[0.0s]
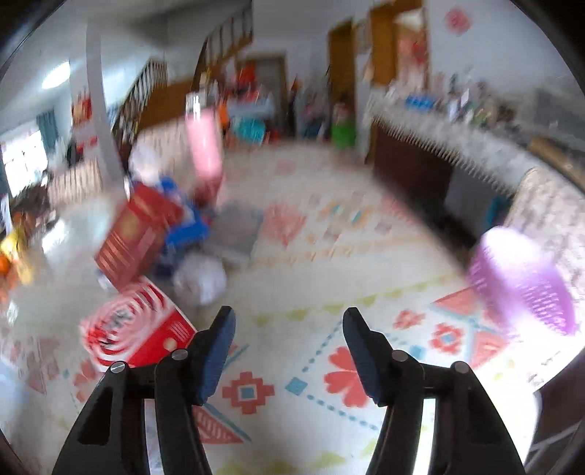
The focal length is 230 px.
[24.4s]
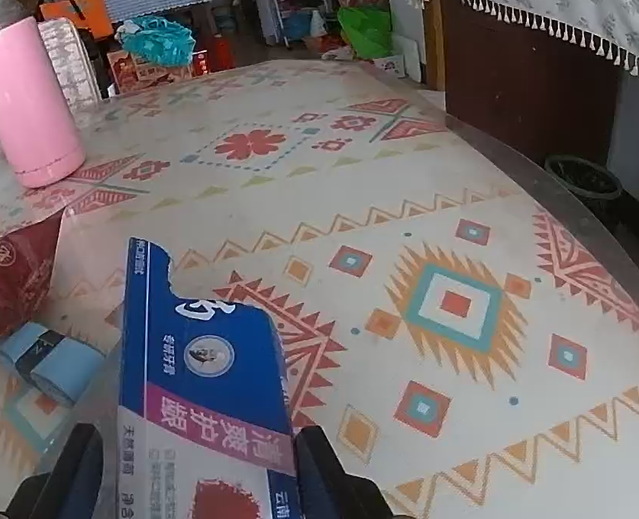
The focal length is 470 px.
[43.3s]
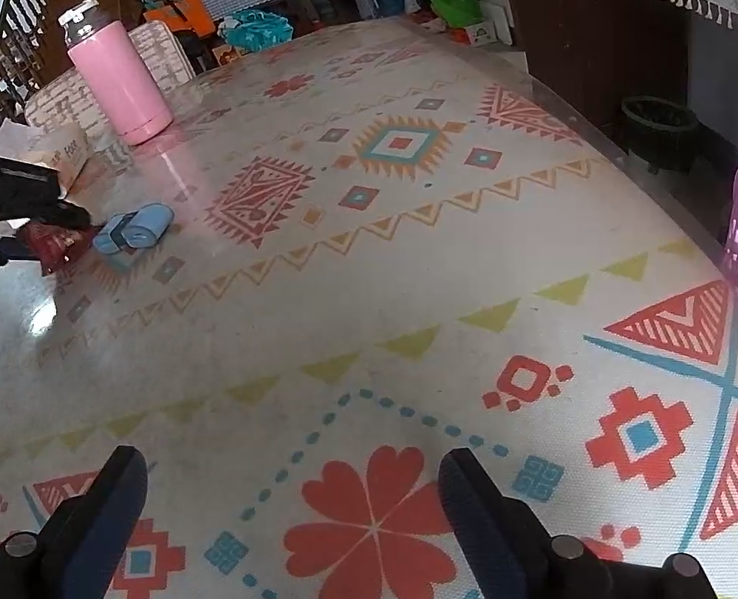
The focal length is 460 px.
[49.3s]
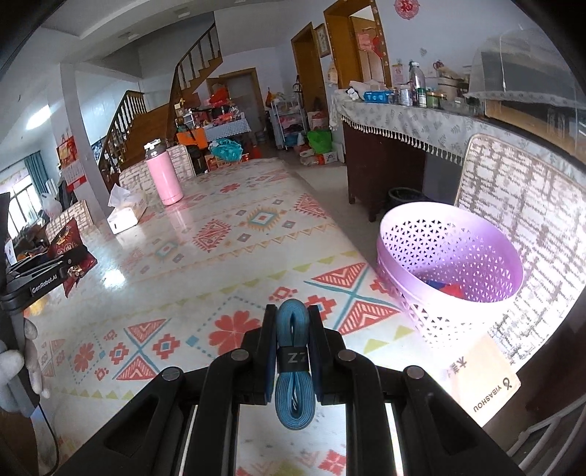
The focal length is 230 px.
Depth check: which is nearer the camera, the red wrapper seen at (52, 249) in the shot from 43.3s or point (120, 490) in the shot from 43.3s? Point (120, 490) in the shot from 43.3s, I think.
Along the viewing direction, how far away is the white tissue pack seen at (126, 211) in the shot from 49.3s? The depth is 47.4 cm.
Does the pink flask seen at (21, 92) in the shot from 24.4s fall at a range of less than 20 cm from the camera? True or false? false
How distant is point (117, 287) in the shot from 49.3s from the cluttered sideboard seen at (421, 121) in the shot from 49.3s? roughly 119.9 cm
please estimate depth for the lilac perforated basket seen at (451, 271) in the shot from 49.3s The camera is 32.7 cm from the lilac perforated basket seen at (451, 271) in the shot from 49.3s.
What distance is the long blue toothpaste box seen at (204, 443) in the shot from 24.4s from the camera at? Approximately 10.6 cm.
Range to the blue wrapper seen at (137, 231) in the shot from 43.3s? 26.0 cm, roughly.
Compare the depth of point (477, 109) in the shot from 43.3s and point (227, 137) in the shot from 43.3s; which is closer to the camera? Point (477, 109) in the shot from 43.3s is nearer the lens.
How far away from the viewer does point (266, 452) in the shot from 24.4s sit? Roughly 10.9 cm from the viewpoint.
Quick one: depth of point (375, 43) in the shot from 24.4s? 272.4 cm from the camera.
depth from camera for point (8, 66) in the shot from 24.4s Around 28.0 cm.
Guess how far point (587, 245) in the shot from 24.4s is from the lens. Its depth is about 23.4 cm.
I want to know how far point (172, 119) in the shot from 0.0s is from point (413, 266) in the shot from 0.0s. Around 395.6 cm.
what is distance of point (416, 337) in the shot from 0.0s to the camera The depth is 15.3 cm.
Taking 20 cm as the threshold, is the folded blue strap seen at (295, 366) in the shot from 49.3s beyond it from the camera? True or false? false
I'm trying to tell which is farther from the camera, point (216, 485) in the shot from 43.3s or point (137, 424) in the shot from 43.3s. It's point (137, 424) in the shot from 43.3s.
